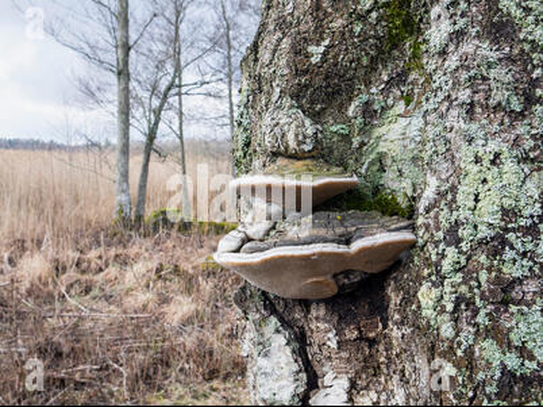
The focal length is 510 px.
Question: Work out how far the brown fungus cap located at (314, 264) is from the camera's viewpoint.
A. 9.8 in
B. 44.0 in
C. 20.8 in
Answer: C

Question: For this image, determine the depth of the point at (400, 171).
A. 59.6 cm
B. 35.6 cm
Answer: A

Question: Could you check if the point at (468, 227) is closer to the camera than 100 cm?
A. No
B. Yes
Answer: B

